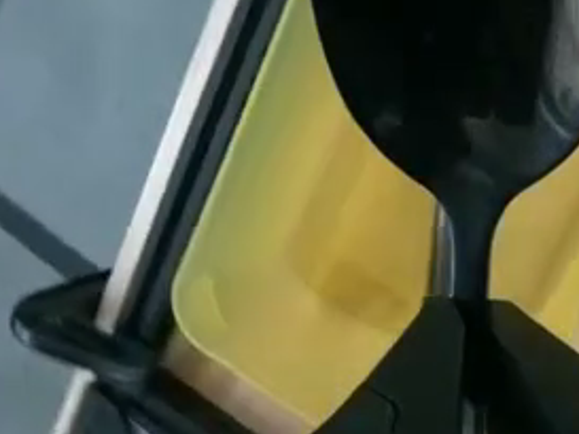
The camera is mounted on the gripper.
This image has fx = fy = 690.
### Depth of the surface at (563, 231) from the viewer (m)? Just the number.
0.250

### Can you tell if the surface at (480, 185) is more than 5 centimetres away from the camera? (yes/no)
yes

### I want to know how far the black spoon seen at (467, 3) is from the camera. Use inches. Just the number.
3.5

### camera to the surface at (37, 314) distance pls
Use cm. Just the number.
35.0

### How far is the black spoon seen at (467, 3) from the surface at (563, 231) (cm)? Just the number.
18.5

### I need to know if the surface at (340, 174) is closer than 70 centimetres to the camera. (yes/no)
yes

